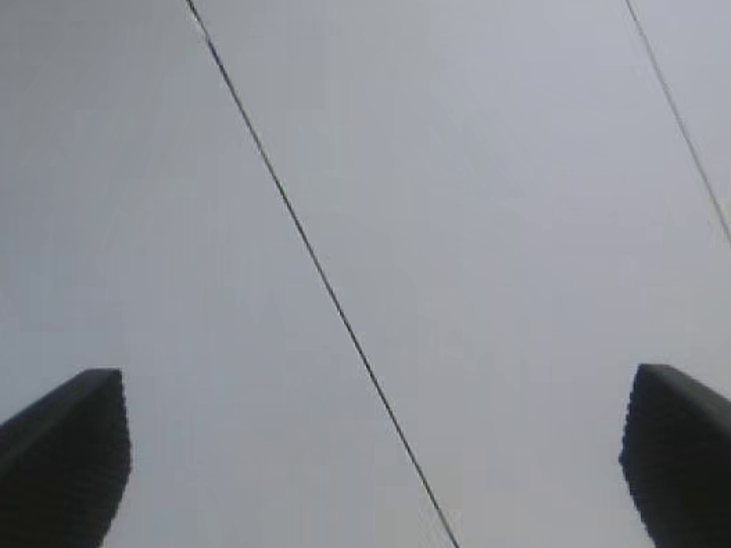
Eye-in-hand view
How far into the scene is the spot at pixel [441, 326], counting from the camera?
[a] 19.6 inches
[b] 29.3 inches
[c] 13.1 inches
a

hey which is further back, the spot at pixel [140, 376] or the spot at pixel [652, 235]
[a] the spot at pixel [652, 235]
[b] the spot at pixel [140, 376]
a

So how far away from us is the spot at pixel [677, 93] in this picture?
[a] 5.4 inches
[b] 10.6 inches
[c] 20.5 inches
[d] 2.8 inches
c

